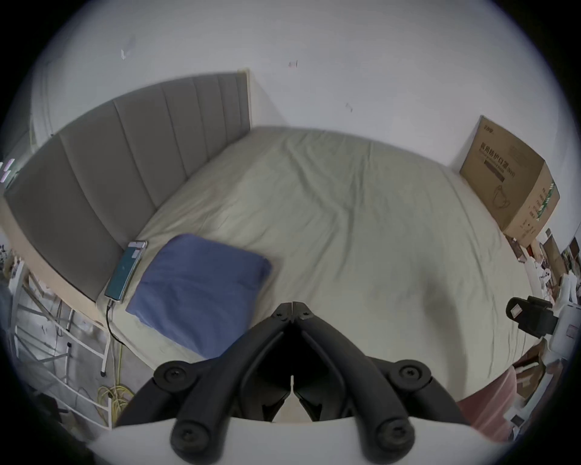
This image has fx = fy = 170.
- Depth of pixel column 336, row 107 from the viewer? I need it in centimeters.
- About 79.1 centimetres.
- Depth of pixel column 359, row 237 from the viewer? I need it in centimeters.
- About 35.8 centimetres.
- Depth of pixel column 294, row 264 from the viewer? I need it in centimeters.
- About 31.2 centimetres.
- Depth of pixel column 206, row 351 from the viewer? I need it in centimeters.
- About 17.0 centimetres.
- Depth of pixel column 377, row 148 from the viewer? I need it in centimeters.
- About 76.3 centimetres.
